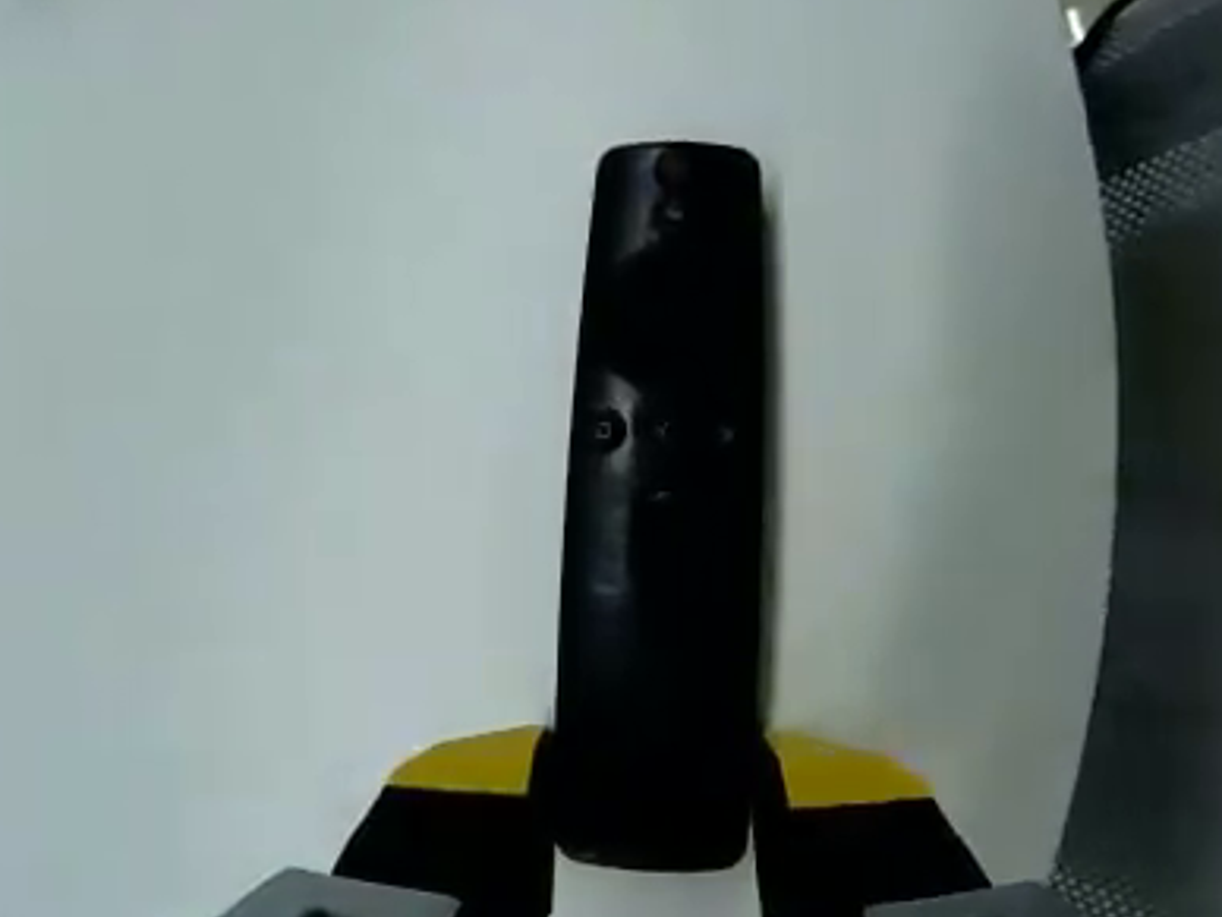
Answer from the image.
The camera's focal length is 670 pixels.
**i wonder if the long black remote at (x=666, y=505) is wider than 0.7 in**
yep

